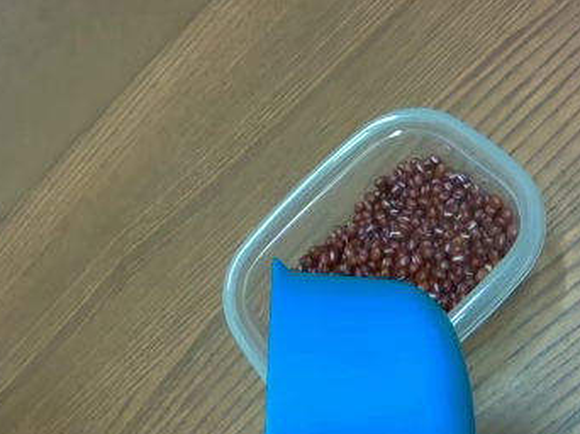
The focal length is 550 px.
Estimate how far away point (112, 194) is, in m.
0.47
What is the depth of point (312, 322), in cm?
12.1
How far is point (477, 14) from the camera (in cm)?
36.5
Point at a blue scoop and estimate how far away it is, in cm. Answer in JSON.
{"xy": [367, 368], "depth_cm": 11.4}
